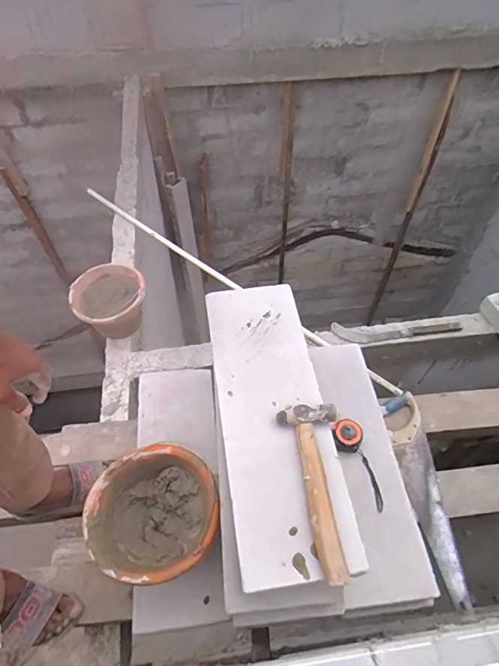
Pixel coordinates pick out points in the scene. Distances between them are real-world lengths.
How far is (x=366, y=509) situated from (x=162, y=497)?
440 millimetres

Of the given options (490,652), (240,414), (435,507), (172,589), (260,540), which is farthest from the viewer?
(435,507)

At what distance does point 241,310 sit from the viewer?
97.8cm

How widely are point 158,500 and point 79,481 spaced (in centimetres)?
24.5

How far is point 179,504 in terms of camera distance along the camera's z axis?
3.047ft

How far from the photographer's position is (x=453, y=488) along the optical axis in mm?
1180

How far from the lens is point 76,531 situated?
1.080m

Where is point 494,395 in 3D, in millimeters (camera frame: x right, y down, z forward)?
(708, 181, 1261)

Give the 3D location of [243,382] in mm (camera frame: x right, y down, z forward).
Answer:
(-11, 100, 871)

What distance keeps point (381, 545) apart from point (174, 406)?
1.994 ft

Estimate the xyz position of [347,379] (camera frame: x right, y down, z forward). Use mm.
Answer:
(254, 122, 1134)

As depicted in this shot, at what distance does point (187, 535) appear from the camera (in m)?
0.905

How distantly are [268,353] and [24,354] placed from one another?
1.572 feet

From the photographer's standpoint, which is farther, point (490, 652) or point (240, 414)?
point (240, 414)

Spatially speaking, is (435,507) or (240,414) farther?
(435,507)

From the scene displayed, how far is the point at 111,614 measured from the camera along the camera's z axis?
94.5 cm

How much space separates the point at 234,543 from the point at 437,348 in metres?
1.236

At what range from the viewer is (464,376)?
1991 millimetres

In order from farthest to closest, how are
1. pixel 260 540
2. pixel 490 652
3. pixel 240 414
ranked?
pixel 240 414, pixel 260 540, pixel 490 652

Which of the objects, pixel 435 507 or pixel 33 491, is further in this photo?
pixel 435 507

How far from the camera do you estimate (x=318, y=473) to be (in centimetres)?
72.9

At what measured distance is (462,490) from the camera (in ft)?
3.839

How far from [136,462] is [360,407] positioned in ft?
1.825
